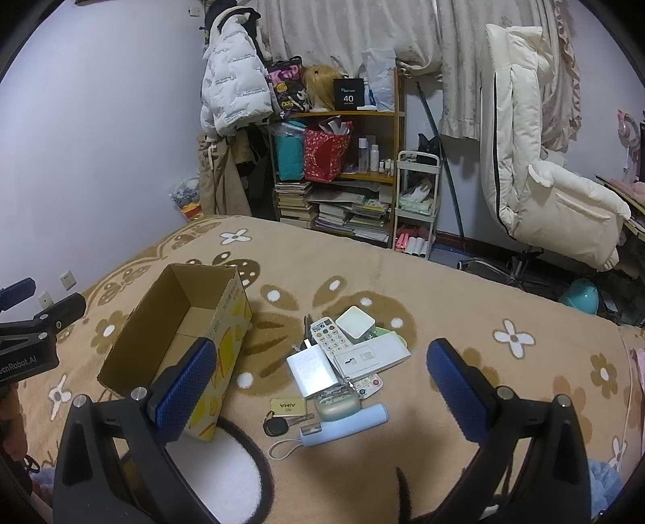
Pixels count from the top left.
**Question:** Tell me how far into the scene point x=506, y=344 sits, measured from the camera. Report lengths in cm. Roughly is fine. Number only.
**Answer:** 32

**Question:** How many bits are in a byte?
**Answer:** Eight bits

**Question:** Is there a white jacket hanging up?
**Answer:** Yes, a white puffy jacket hangs near the shelves.

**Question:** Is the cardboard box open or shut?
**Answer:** The cardboard box is open.

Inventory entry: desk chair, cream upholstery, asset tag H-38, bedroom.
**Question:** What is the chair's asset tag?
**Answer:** The chair's asset tag is H-38.

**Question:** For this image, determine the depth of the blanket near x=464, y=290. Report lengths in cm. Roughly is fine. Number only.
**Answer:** 45

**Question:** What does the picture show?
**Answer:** Robot grippers reach over a bed with a brown floral cover, holding a cardboard box and a pile of small items, with shelves and an office chair behind.

